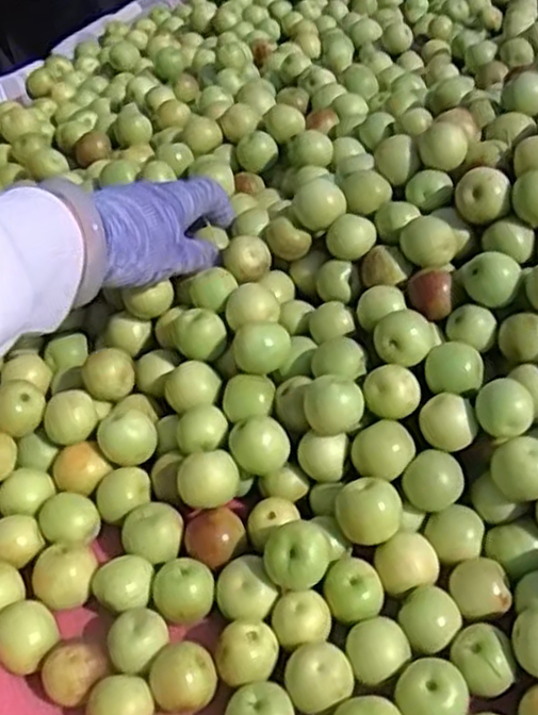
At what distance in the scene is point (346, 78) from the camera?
72.1 cm

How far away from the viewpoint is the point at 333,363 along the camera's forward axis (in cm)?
46.9

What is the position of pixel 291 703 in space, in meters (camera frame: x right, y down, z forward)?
(0.011, 0.161, 0.383)

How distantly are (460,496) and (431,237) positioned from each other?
0.158 meters

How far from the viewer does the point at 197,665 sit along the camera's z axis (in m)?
0.395

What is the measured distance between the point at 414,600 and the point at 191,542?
0.408ft

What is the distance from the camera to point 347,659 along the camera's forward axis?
39.6cm

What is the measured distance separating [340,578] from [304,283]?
0.207m

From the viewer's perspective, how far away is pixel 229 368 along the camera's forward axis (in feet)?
1.658

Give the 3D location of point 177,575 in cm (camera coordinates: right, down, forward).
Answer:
(-4.7, 11.3, 42.4)

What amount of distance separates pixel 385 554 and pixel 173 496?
0.128 metres

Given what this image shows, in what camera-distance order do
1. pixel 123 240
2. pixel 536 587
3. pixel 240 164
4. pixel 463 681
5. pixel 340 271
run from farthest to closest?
pixel 240 164 > pixel 340 271 > pixel 123 240 > pixel 536 587 > pixel 463 681

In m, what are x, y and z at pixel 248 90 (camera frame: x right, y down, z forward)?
(-0.019, -0.244, 0.715)

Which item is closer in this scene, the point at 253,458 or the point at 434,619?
the point at 434,619

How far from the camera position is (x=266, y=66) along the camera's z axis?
2.728 feet

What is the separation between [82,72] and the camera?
2.923ft

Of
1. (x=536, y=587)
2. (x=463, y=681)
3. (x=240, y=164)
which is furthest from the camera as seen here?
(x=240, y=164)

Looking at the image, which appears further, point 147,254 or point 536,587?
point 147,254

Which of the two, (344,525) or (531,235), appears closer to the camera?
(344,525)

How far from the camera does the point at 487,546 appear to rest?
0.436m

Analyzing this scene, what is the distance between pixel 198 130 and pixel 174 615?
408 millimetres

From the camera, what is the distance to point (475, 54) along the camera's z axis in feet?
2.498

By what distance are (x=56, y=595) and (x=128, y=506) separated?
6.2 centimetres
